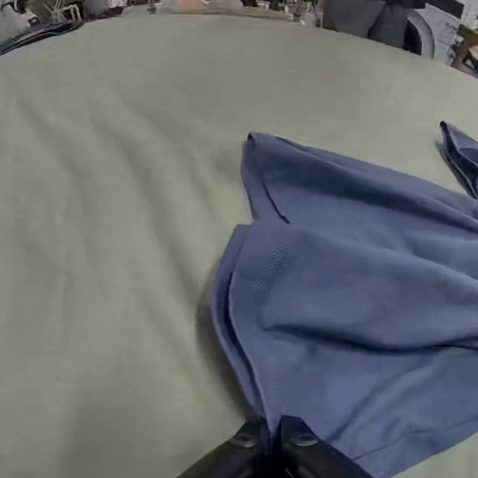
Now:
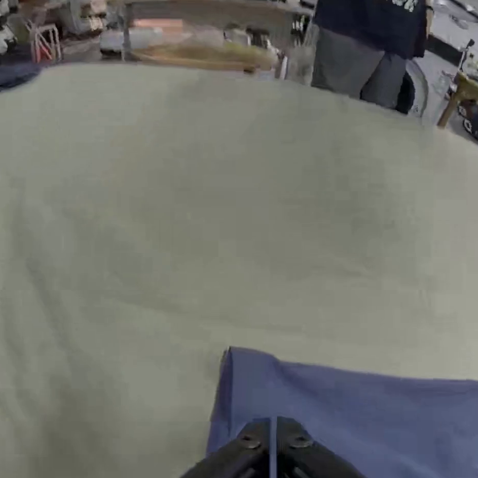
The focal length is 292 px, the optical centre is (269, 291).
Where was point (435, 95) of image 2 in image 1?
[441, 45]
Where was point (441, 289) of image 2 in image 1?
[405, 104]
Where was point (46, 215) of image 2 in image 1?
[134, 60]
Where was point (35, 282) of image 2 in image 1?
[130, 77]
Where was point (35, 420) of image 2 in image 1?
[122, 113]
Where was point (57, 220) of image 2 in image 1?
[142, 61]
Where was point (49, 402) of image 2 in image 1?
[134, 107]
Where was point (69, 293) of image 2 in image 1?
[153, 78]
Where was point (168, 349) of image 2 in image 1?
[212, 90]
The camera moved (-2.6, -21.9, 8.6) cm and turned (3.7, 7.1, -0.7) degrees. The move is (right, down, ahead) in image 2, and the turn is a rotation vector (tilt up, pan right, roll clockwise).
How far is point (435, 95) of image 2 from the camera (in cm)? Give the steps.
In image 1: (441, 45)
Lens distortion: too large to triangulate
Estimated depth ≈ 96.7 cm
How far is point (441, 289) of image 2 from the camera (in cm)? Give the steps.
In image 1: (405, 104)
Lens distortion: too large to triangulate
Estimated depth ≈ 25.5 cm
